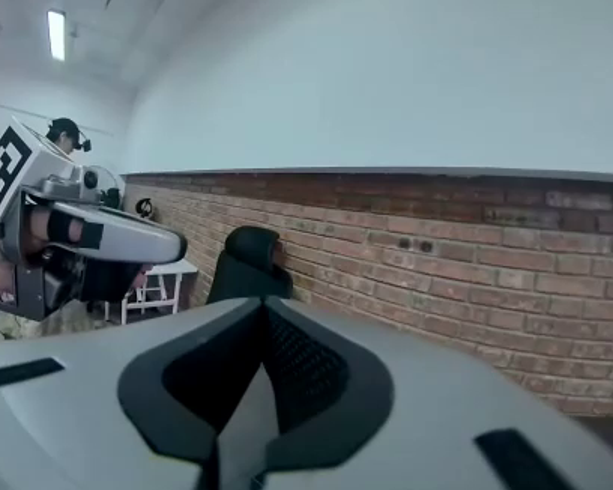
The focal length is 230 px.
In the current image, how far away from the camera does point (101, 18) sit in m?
1.112

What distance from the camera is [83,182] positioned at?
144 millimetres

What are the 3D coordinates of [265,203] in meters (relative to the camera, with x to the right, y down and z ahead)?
(-0.211, -0.209, 1.137)

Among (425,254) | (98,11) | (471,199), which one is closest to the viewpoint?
(471,199)

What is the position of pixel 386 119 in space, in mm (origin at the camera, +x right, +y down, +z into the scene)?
(268, -383, 636)

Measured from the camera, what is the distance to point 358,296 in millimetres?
868

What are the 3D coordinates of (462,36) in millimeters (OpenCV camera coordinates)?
(517, -590, 451)

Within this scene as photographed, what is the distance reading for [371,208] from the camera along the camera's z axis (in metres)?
0.826

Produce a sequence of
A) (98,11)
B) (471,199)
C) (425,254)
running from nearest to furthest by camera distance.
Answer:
(471,199)
(425,254)
(98,11)

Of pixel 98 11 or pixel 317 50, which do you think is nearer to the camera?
pixel 317 50

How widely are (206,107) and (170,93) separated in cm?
107.1

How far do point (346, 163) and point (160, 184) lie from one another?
2195mm

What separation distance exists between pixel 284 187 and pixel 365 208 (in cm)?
42.0

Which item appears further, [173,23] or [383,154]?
[173,23]

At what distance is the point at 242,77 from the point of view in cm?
104.5

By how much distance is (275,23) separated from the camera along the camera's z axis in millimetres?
880

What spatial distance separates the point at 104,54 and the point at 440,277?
4.599 m

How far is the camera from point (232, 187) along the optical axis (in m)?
1.304

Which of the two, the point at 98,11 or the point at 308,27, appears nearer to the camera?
the point at 308,27

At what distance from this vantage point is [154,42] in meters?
1.747

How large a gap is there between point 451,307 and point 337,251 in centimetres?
44.4

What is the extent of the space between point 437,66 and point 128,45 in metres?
3.735

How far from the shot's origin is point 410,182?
2.420 feet
